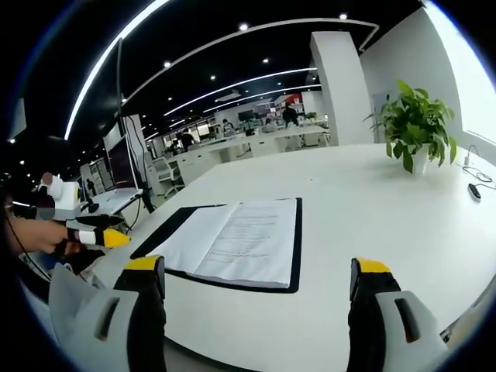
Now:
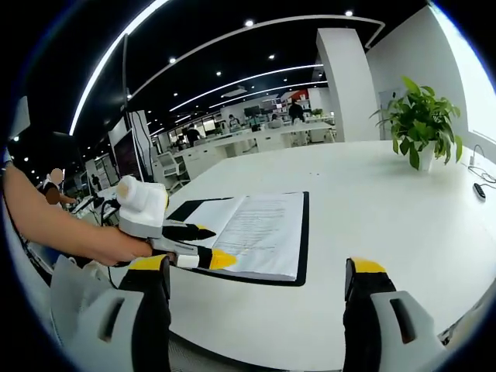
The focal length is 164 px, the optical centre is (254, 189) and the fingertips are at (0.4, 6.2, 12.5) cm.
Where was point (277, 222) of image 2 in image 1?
[270, 229]
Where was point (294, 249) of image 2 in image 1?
[287, 256]
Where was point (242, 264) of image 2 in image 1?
[236, 272]
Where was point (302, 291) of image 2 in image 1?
[297, 297]
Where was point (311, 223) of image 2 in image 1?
[303, 231]
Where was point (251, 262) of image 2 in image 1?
[245, 270]
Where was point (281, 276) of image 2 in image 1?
[275, 283]
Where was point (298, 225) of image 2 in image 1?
[291, 232]
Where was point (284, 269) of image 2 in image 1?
[277, 276]
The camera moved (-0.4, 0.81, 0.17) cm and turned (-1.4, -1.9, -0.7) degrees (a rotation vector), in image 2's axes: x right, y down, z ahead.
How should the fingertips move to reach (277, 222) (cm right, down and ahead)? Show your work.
In image 1: (270, 229)
Lens distortion: small
Corrected for the turn = (270, 229) rotated by (1.4, 1.9, 0.7) degrees = (275, 225)
Disparity in y = 225 - 222 = 3 px, too small to triangulate
Depth by eye: about 36.7 cm
Right of the camera = (x - centre x) * depth / focal length = (277 - 254) * 36.7 / 164 = 5.1 cm
Down from the camera = (y - centre y) * depth / focal length = (222 - 189) * 36.7 / 164 = 7.4 cm
From the fingertips = (right, down, depth) - fingertips = (5.1, 7.4, 36.7) - (0.4, 6.2, 12.5) = (4.7, 1.2, 24.2) cm
Between the fingers? no
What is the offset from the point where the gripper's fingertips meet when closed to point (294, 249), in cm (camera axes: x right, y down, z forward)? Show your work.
In image 1: (287, 256)
Lens distortion: small
Corrected for the turn = (287, 256) rotated by (1.4, 1.9, 0.7) degrees = (292, 252)
Disparity in y = 252 - 249 = 3 px, too small to triangulate
Depth by eye: about 27.7 cm
Right of the camera: about 7.3 cm
Down from the camera: about 10.9 cm
From the fingertips = (right, down, depth) - fingertips = (7.3, 10.9, 27.7) - (0.4, 6.2, 12.5) = (6.9, 4.7, 15.2) cm
Between the fingers? no
